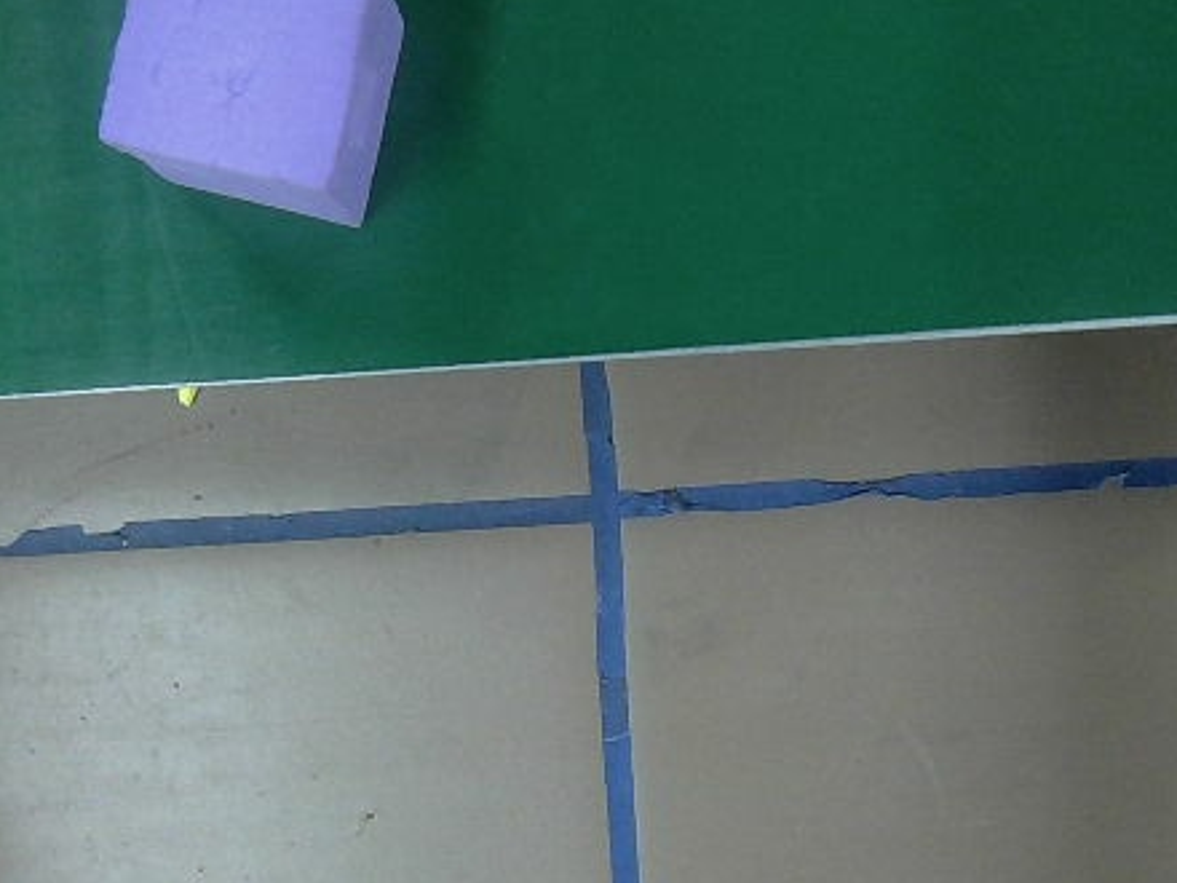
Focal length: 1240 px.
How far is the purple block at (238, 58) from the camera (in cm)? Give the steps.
Physical size ≈ 7.2 cm
Endpoints: (120, 33), (392, 91)
Apparent size = √((392 − 120)² + (91 − 33)²) = 278 px
Depth = focal length × physical size / apparent size = 1240 × 7.2 / 278 = 32.1 cm
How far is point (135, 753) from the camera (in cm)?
46.6
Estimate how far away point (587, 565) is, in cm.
45.1
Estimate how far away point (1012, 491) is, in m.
0.441
